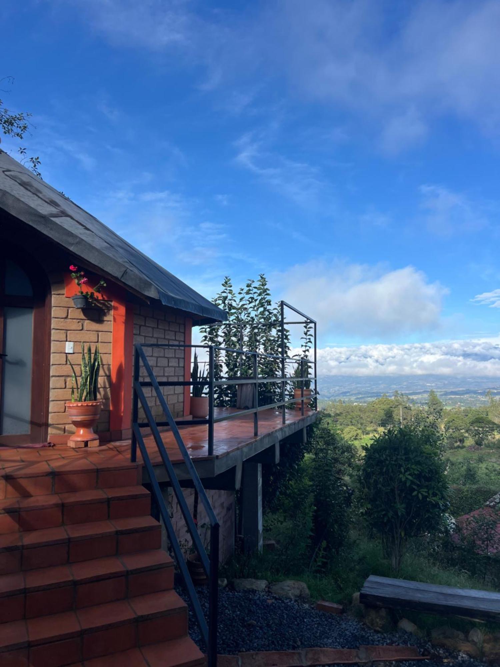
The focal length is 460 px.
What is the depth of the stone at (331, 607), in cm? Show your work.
Edges: (315, 604), (343, 610)
Real size ≈ 37.9 cm
Size in the image = √((343 − 315)² + (610 − 604)²) = 29 px
Distance = focal length × real size ÷ size in the image = 460 × 37.9 ÷ 29 = 601.2 cm
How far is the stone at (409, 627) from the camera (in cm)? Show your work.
Edges: (397, 623), (421, 631)
Real size ≈ 30.3 cm
Size in the image = √((421 − 397)² + (631 − 623)²) = 25 px
Distance = focal length × real size ÷ size in the image = 460 × 30.3 ÷ 25 = 557.5 cm
